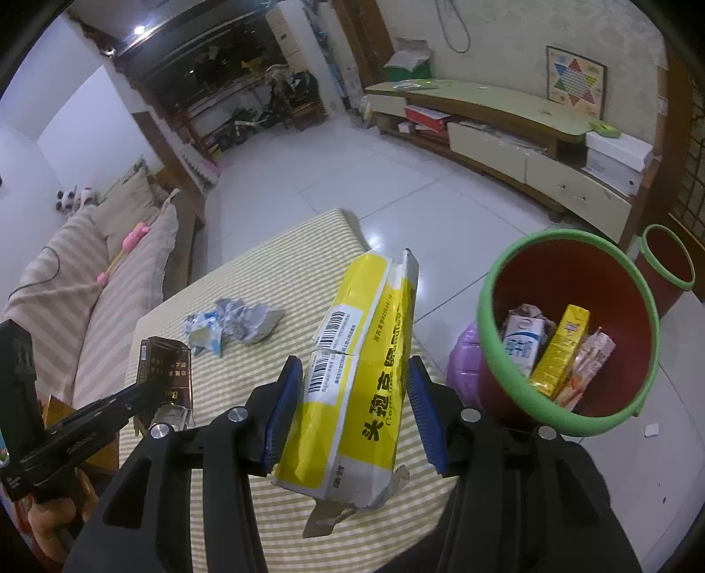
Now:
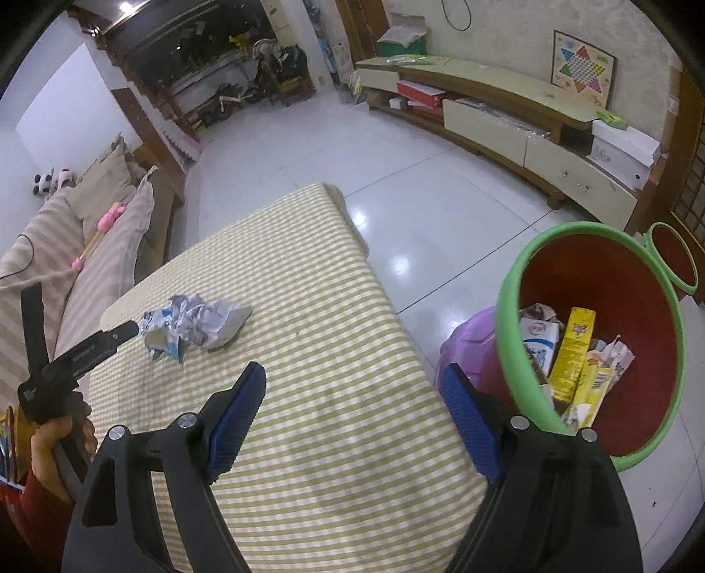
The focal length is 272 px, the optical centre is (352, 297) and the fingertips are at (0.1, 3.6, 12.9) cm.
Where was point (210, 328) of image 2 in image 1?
[251, 324]
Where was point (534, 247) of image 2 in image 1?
[510, 252]
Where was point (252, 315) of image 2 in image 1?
[285, 316]
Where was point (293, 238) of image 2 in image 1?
[317, 255]
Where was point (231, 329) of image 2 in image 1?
[268, 326]
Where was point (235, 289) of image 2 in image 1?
[269, 297]
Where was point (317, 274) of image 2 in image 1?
[339, 283]
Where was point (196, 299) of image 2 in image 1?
[239, 302]
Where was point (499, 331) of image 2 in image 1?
[480, 327]
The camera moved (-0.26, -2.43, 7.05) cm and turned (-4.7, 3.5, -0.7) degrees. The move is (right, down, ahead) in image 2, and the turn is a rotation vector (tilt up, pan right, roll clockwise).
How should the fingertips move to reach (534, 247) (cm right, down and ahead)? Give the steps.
Match in image 1: (510, 252)
Lens distortion: too large to triangulate
Estimated depth ≈ 21.0 cm
Right of the camera ≈ 17.2 cm
Down from the camera ≈ -4.7 cm
From the fingertips = (right, down, depth) - fingertips = (17.2, -4.7, 21.0) - (0.1, 3.6, 12.9) = (17.1, -8.3, 8.1) cm
Between the fingers? no
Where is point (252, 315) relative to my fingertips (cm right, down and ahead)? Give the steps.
Match in image 1: (285, 316)
Lens distortion: small
Corrected for the turn = (285, 316) rotated by (4.7, -3.5, 0.7) degrees = (267, 293)
Shift in y = 293 - 315 = -22 px
Pixels from centre = 293 - 297 = -4 px
Depth = (focal length · move down - pixels from centre · move ahead) / shift = (272 · (-2.43) - (-4) · 7.05) / (-22) = (-660.96 - (-28.2)) / (-22) = -632.76 / (-22) = 28.8 cm
Right of the camera ≈ -11.1 cm
Down from the camera ≈ 2.0 cm
From the fingertips = (right, down, depth) - fingertips = (-11.1, 2.0, 28.8) - (0.1, 3.6, 12.9) = (-11.2, -1.6, 15.9) cm
Between the fingers? no
